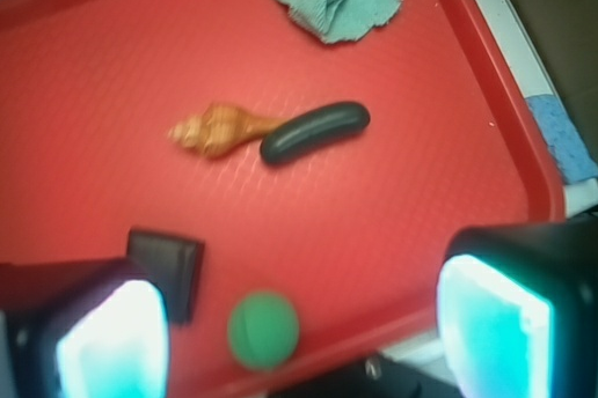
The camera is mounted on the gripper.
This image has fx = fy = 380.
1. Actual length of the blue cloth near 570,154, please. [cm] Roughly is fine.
7 centimeters.
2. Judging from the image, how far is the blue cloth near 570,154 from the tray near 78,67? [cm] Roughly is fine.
35 centimeters.
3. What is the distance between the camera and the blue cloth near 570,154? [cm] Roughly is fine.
26 centimeters.
